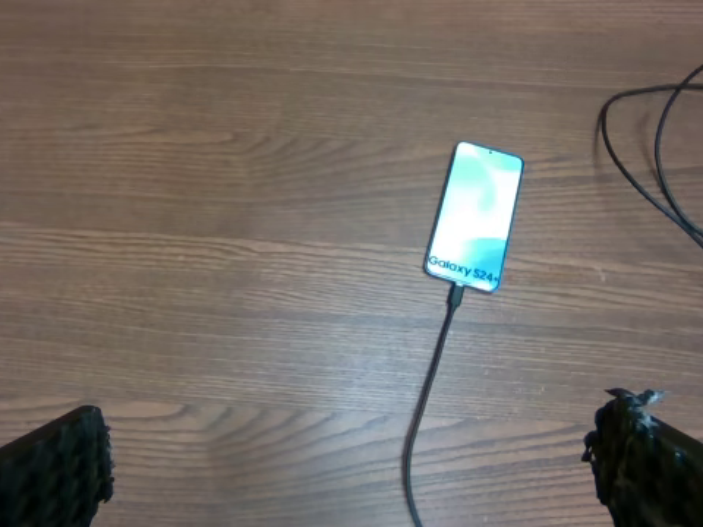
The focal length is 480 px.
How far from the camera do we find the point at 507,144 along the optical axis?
53.2 centimetres

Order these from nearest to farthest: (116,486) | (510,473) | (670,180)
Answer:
(116,486) < (510,473) < (670,180)

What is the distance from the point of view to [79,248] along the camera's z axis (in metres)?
0.46

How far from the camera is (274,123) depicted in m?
0.52

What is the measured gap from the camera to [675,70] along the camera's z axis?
58.3cm

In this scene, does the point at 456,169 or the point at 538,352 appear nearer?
the point at 538,352

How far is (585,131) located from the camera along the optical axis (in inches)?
21.48

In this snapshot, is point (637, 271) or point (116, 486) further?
point (637, 271)

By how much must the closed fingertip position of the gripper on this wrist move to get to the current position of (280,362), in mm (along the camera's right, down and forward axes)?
(-62, 58, 345)

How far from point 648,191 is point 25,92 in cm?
69.3

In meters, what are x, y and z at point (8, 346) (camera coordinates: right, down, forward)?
(-0.317, 0.076, 0.426)

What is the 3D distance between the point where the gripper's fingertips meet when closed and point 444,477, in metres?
0.37

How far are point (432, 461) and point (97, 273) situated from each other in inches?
14.20

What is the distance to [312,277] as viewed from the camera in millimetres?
468

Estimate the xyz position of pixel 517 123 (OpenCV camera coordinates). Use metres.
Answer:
(0.188, -0.158, 0.542)

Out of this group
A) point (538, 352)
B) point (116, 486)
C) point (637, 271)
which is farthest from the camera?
point (637, 271)

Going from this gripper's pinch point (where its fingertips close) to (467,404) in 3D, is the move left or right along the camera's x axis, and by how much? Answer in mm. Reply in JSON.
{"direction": "right", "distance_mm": 111}

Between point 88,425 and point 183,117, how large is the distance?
19.18 inches

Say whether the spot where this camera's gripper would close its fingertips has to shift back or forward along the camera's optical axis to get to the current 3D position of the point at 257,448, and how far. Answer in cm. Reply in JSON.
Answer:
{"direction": "forward", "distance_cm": 32.0}

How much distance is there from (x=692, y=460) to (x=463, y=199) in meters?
0.44

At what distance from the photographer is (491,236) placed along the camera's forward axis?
0.49 m

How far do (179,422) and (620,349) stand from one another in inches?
16.59

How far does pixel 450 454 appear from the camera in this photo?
426 millimetres

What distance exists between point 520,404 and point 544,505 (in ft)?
0.28

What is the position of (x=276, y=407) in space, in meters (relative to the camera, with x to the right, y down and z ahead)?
(-0.068, 0.130, 0.427)

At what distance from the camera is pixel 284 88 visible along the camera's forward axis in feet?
1.76

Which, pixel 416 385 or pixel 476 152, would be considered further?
pixel 476 152
